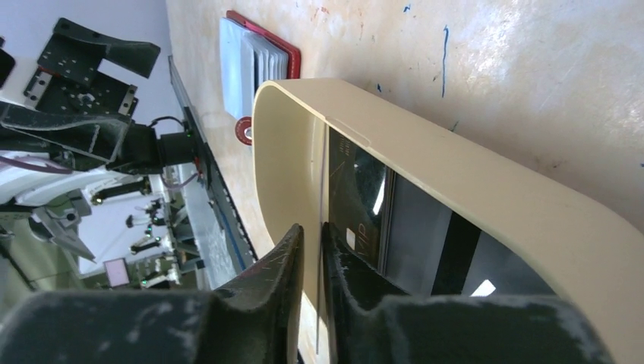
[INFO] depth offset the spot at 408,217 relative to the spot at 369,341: 10.7 centimeters
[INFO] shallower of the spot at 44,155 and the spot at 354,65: the spot at 354,65
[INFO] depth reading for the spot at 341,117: 11.7 centimeters
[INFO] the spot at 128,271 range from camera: 357.8 centimeters
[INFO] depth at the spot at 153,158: 58.9 centimeters
